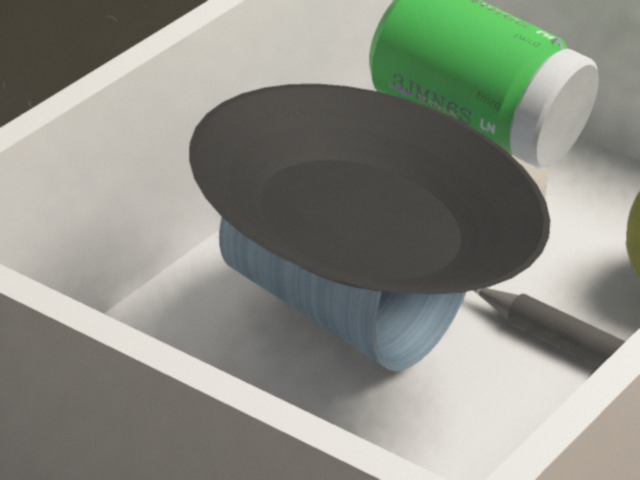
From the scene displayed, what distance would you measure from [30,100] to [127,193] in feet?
0.656

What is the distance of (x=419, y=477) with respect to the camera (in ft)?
2.314

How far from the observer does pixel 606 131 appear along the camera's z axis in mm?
1083

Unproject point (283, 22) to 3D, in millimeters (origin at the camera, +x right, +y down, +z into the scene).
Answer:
(-18, -105, 1011)

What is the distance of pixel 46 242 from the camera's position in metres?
0.919

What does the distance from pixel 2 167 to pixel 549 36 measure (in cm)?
26.0

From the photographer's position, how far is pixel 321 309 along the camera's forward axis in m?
0.916

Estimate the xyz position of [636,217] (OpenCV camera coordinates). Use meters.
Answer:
(0.144, -0.010, 0.951)

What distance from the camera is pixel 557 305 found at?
977 mm

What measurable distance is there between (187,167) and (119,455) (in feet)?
0.741

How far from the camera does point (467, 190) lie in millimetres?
897

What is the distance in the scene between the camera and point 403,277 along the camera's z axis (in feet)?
2.761

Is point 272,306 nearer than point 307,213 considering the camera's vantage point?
No

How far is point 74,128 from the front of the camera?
0.907 metres

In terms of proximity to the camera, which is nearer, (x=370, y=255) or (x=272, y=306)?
(x=370, y=255)

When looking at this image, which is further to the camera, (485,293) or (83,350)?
(485,293)

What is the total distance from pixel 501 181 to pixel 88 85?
0.607 ft
